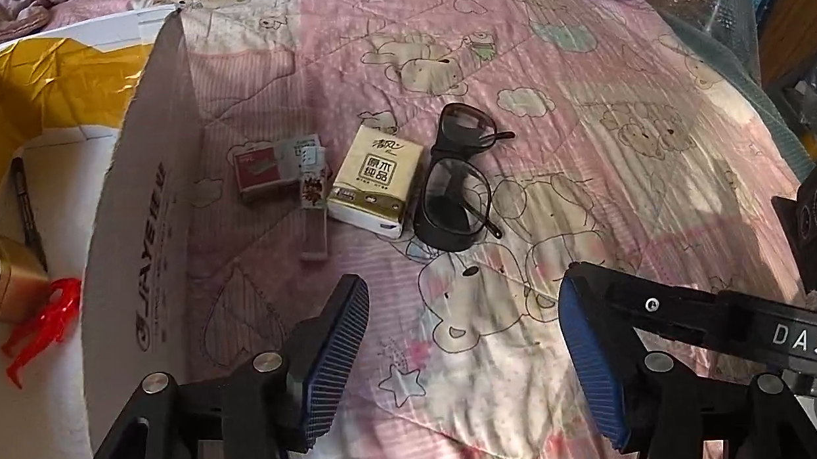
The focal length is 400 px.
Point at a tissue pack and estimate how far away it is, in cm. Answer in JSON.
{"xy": [376, 188], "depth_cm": 27.5}
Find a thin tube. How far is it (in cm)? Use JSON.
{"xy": [314, 216], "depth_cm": 26.5}
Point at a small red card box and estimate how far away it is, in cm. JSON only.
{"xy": [263, 171], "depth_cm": 26.7}
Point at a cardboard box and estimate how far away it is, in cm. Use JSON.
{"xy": [135, 232], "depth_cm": 14.3}
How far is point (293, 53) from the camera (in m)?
0.375
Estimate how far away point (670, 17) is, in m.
0.752
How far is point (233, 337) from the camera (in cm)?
20.6
